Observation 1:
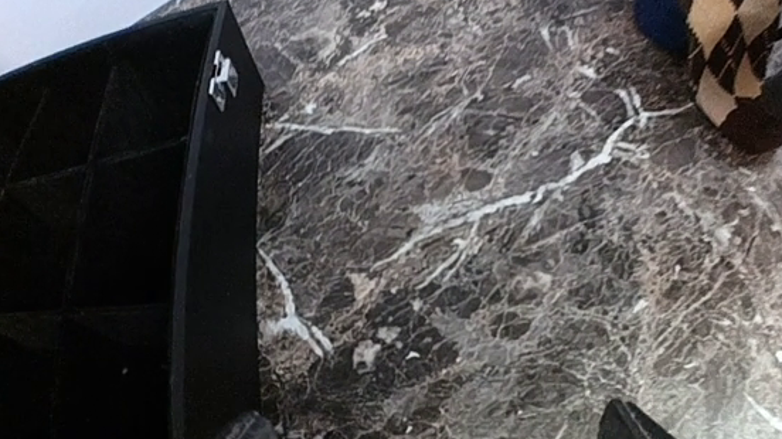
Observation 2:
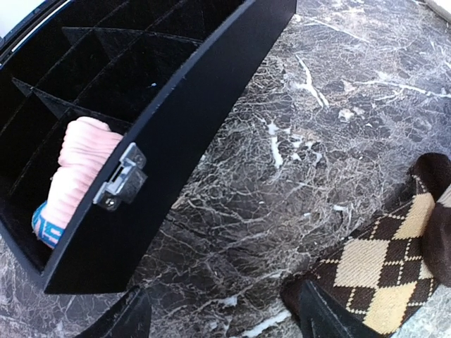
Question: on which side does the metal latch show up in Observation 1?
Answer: Left

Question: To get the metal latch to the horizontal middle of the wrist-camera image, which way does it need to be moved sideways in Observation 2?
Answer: Right

